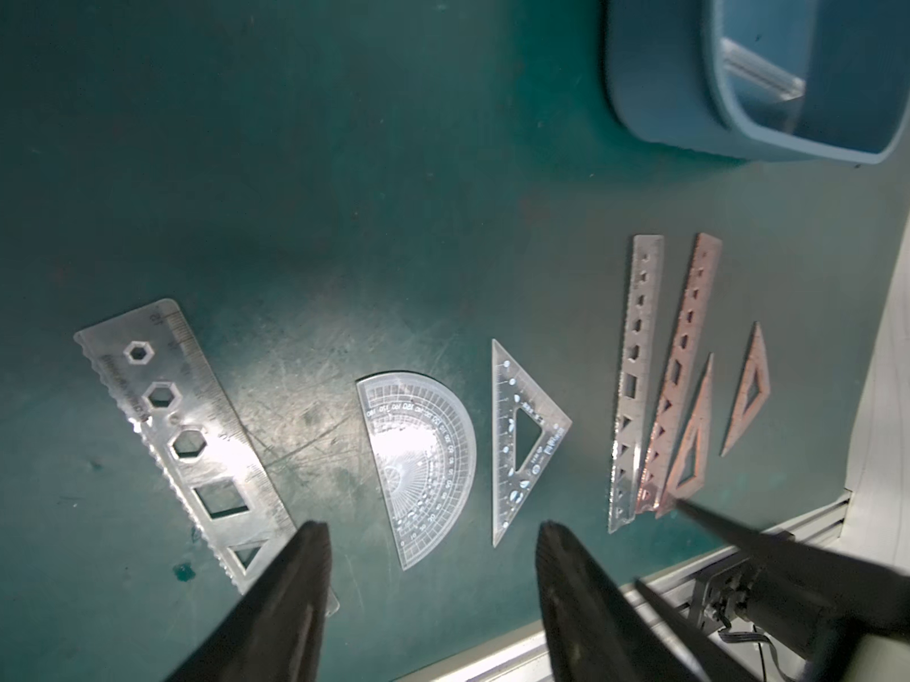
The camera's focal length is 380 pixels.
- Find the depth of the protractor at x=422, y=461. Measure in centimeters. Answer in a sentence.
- The range from the camera to the protractor at x=422, y=461 is 20.0 centimeters.
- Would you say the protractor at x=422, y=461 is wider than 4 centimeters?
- yes
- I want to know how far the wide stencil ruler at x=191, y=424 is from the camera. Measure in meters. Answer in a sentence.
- The wide stencil ruler at x=191, y=424 appears at a camera distance of 0.147 meters.
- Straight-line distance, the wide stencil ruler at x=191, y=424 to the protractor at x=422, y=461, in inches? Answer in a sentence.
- The segment joining the wide stencil ruler at x=191, y=424 and the protractor at x=422, y=461 has a length of 4.2 inches.
